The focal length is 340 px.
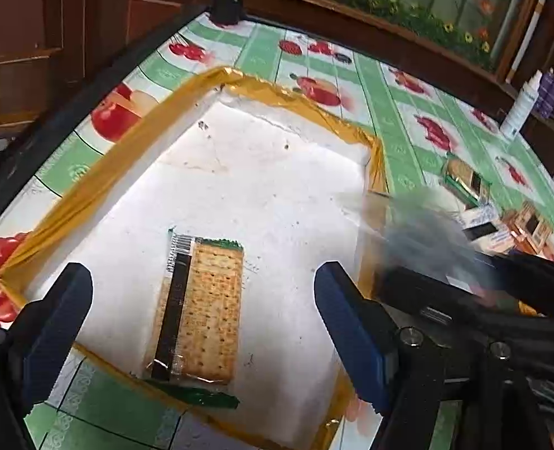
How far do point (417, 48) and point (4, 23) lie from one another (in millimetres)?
1730

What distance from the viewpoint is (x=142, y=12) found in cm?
108.0

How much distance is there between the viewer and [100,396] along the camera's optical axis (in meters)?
0.14

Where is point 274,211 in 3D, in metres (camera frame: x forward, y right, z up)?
(0.270, -0.002, 0.011)

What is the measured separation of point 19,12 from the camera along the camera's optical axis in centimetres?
88.0

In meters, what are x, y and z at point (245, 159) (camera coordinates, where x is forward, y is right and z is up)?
(0.297, -0.027, 0.057)

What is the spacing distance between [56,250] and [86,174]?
50 mm

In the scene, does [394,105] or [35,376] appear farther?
[394,105]

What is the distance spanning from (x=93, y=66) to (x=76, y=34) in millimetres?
181

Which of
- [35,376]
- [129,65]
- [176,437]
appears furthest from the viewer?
[129,65]

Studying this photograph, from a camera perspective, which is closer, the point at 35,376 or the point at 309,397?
the point at 35,376

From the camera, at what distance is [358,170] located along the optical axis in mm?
341

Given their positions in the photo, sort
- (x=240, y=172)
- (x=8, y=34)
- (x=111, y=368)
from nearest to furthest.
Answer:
1. (x=111, y=368)
2. (x=240, y=172)
3. (x=8, y=34)

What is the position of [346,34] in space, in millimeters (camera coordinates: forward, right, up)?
(1153, 299, 703)

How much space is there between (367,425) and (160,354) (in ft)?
0.43

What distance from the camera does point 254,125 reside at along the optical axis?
33.3cm

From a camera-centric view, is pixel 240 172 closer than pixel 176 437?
No

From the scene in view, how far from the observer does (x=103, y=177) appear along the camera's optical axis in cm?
19.4

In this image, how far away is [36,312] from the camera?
2.84 inches

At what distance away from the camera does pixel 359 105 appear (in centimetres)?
45.6

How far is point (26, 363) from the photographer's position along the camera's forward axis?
58 millimetres

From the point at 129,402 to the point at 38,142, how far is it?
208 millimetres

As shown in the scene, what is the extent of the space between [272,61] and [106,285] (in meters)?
0.41
